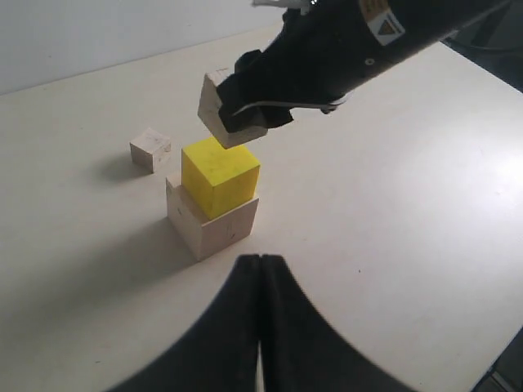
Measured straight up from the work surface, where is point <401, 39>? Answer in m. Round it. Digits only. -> 0.33
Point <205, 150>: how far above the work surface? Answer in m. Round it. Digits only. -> 0.14
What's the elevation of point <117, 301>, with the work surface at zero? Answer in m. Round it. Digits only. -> 0.00
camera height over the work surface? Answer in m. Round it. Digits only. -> 0.44
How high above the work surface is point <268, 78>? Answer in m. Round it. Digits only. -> 0.27
